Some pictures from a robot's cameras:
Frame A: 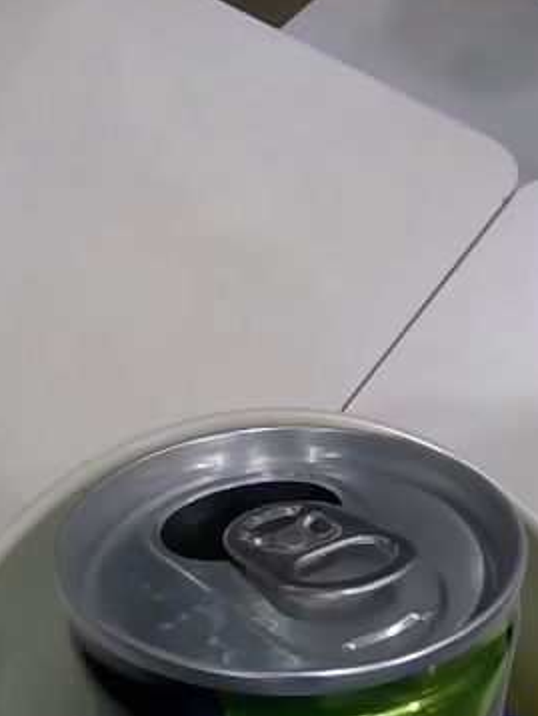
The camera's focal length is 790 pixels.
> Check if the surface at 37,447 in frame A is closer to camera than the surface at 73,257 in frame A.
Yes.
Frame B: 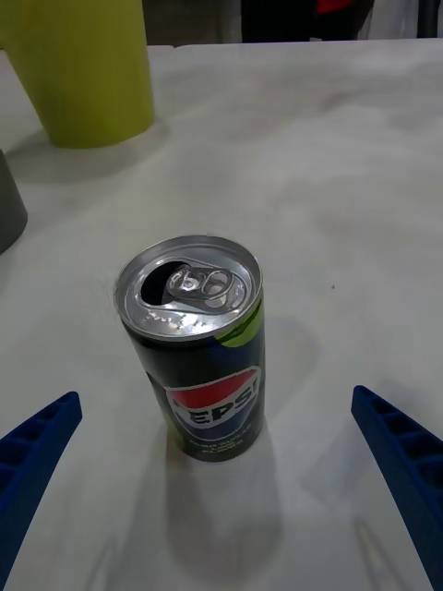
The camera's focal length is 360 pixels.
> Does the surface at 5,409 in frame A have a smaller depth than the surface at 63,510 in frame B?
No.
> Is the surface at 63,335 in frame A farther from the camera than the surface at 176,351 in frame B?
Yes.
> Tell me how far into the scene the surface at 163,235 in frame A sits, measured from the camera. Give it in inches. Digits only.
23.4
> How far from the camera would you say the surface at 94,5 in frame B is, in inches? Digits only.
14.9
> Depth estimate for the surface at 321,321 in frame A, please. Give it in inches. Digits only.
21.9
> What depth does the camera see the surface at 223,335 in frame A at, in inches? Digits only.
21.5
